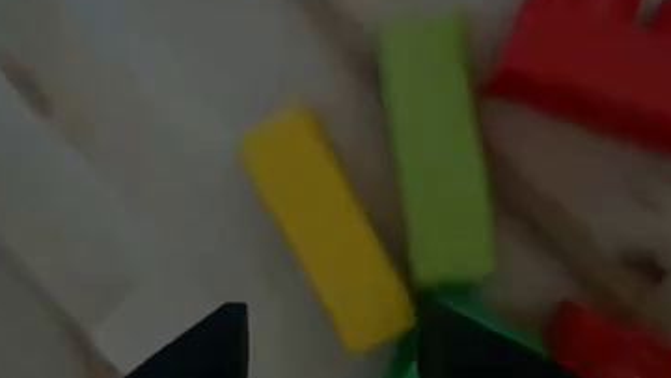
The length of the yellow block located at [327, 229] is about 7 cm.
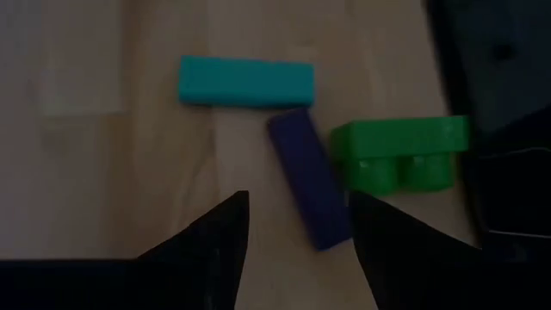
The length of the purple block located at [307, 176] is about 7 cm.
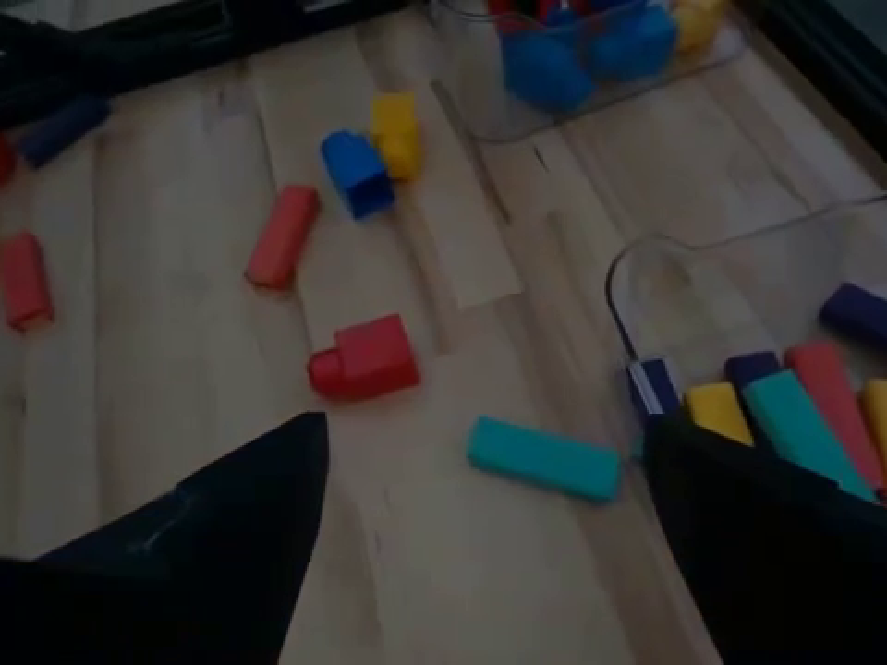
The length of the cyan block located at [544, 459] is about 8 cm.
